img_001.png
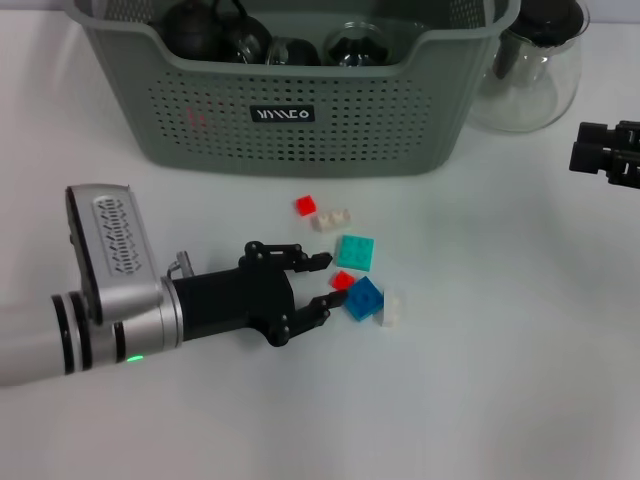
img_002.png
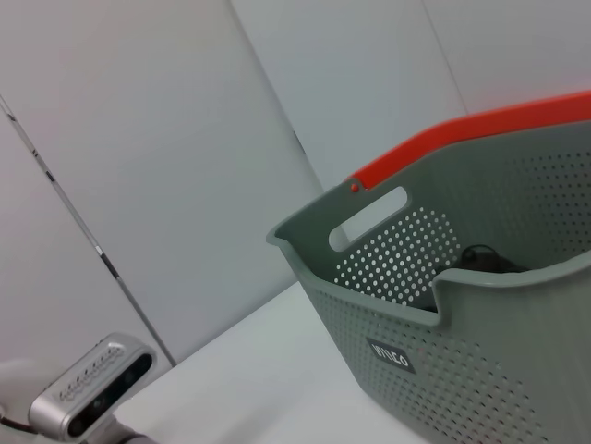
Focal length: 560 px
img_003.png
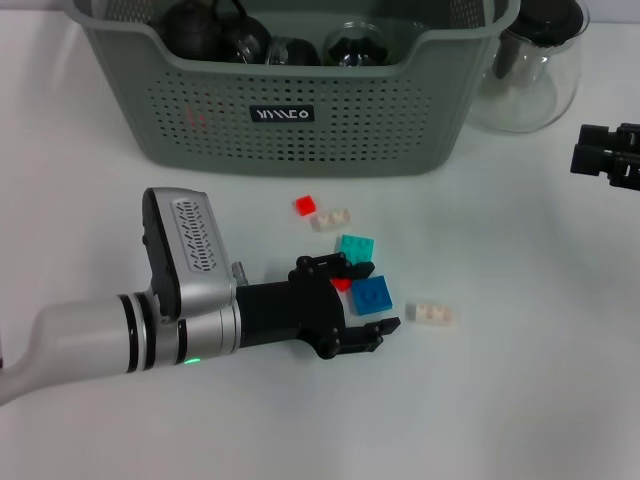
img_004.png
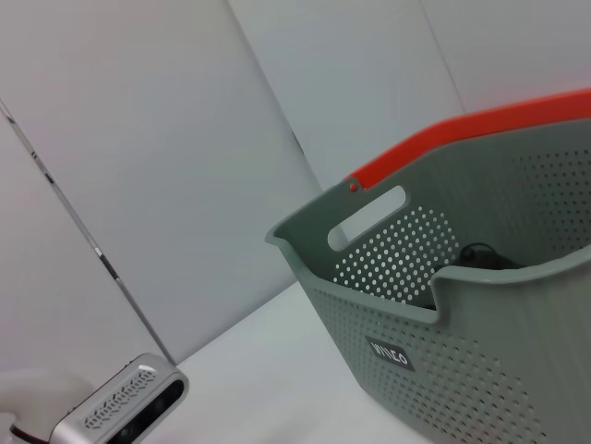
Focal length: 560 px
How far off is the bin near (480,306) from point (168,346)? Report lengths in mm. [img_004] 714 mm.
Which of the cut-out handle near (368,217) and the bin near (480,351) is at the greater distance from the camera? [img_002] The cut-out handle.
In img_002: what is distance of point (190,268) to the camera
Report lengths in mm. 922 mm.
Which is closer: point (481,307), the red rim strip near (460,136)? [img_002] Point (481,307).
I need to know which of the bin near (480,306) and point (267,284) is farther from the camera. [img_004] Point (267,284).
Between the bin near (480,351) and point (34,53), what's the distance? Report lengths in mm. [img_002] 751 mm.
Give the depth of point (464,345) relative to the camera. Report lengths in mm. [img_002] 332 mm.
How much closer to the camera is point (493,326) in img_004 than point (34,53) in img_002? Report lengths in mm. 503 mm.
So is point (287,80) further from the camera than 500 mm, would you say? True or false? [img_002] True.
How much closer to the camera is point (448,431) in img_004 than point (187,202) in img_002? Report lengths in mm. 488 mm.
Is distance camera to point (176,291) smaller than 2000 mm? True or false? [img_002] True.
